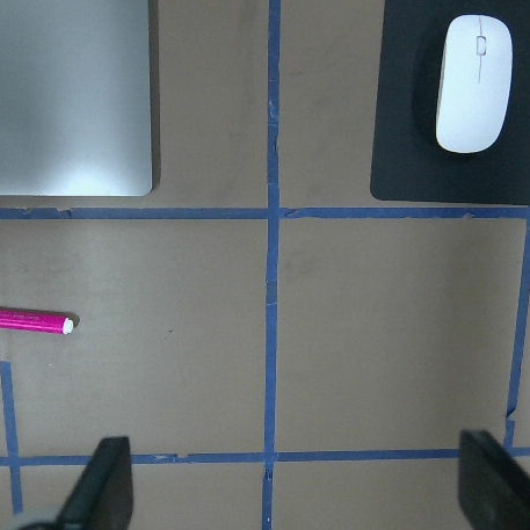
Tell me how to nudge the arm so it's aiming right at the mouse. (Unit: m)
right 0.174 meters, up 0.189 meters
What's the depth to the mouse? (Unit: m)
0.446 meters
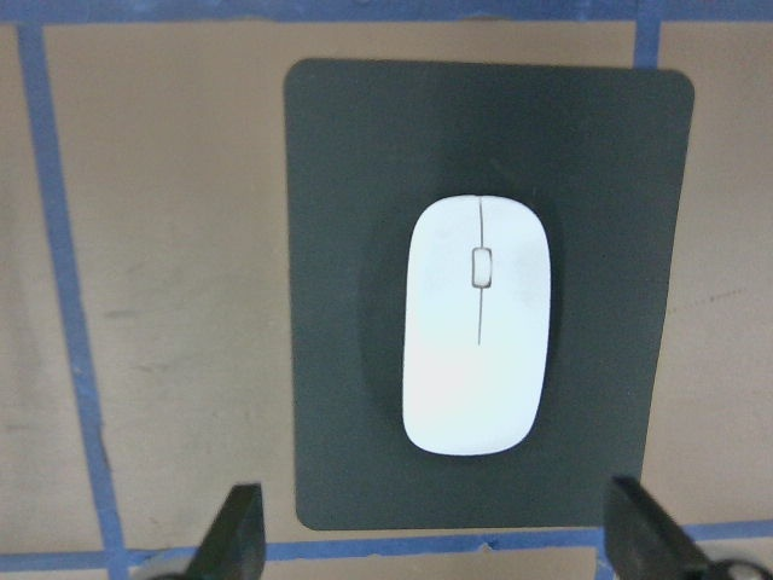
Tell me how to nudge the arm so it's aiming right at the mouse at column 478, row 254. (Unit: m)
right 0.023 meters, up 0.065 meters
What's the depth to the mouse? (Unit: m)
0.217 meters
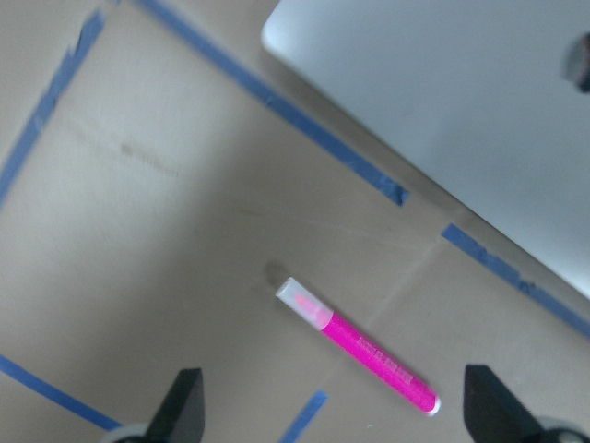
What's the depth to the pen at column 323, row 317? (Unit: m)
0.267 meters
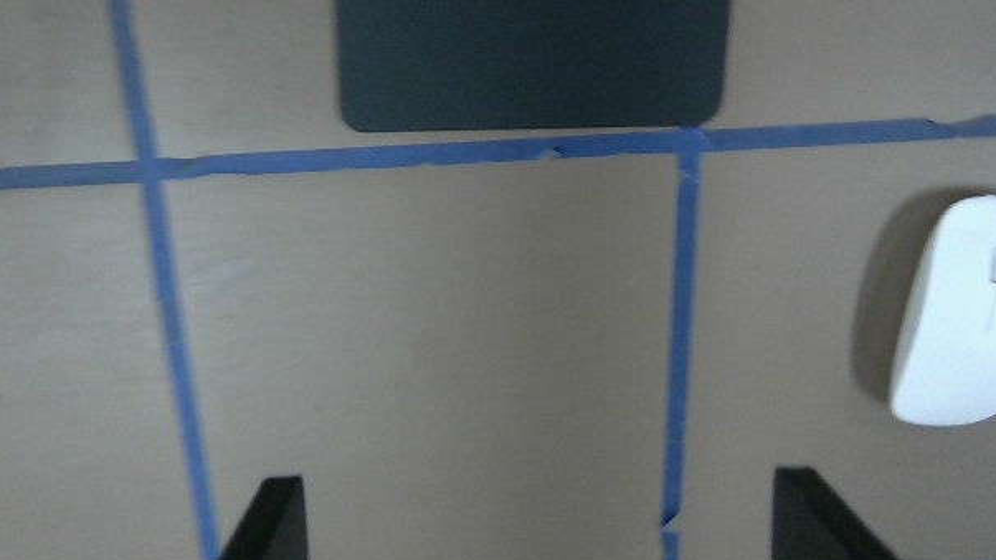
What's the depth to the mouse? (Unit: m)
0.353 meters
